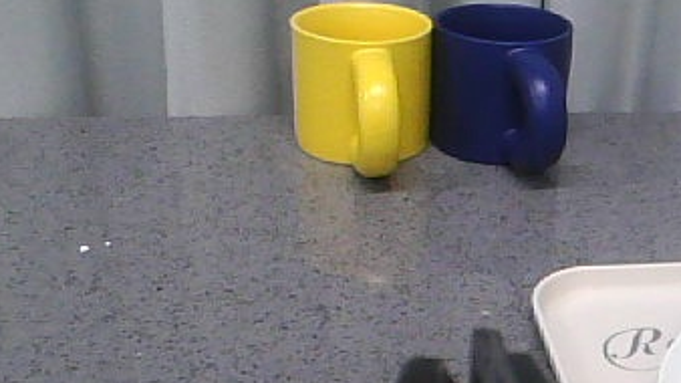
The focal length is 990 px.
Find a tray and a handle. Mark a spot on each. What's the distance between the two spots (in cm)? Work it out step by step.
Tray: pixel (609, 321), depth ≈ 46.8 cm
Handle: pixel (375, 142), depth ≈ 57.0 cm
Gap across the image ≈ 15.1 cm
Depth gap = 57.0 - 46.8 = 10.2 cm
Total distance = sqrt(gap across the image^2 + depth gap^2) = sqrt(15.1^2 + 10.2^2) = 18.2 cm
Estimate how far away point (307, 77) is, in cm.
61.0
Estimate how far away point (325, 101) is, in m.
0.607
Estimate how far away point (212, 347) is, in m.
0.436
